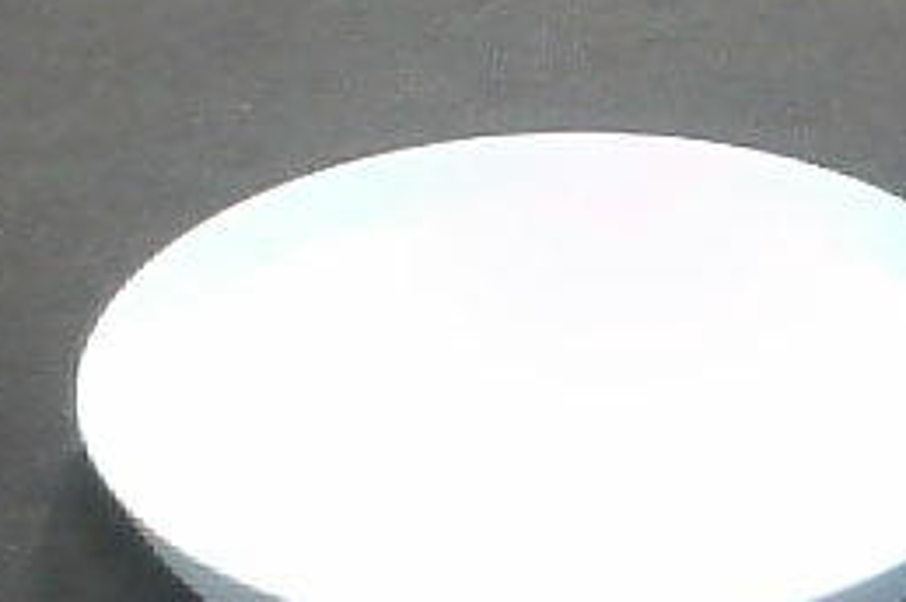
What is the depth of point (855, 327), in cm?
37.1
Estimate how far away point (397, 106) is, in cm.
50.0
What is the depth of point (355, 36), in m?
0.553
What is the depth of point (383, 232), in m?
0.407
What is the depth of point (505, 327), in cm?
37.1
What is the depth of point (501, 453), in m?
0.327
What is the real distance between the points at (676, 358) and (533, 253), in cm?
5.9
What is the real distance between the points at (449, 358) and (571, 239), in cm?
6.4
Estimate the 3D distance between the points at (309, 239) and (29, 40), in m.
0.213
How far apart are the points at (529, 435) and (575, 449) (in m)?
0.009
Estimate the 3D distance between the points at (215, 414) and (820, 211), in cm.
14.4
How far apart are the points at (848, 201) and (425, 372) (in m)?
0.106
